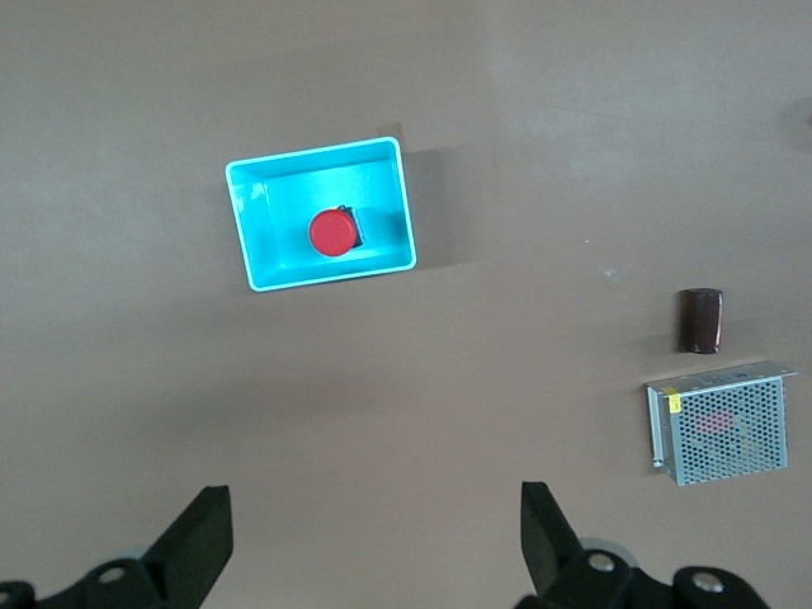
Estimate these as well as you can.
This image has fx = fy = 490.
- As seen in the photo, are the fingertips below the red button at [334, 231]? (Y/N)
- Y
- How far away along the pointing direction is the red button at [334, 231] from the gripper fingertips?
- About 246 mm
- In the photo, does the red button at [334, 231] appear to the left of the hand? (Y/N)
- Y
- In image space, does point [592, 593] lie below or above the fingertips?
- Below
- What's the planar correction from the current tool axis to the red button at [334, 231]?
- Left by 52 mm, up by 105 mm
